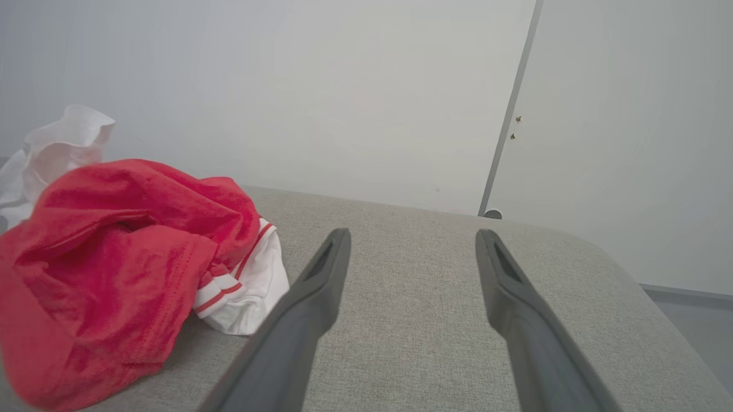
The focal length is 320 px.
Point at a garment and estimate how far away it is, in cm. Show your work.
Pixel: (113, 261)
Endpoints: (79, 168), (166, 358)
Size in pixels = √((166 − 79)² + (358 − 168)²) = 209 px
True size ≈ 13.0 cm
Depth = focal length × true size ÷ size in pixels = 320 × 13.0 ÷ 209 = 19.9 cm
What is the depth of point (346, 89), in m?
0.584
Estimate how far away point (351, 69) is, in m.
0.568
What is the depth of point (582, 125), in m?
0.647
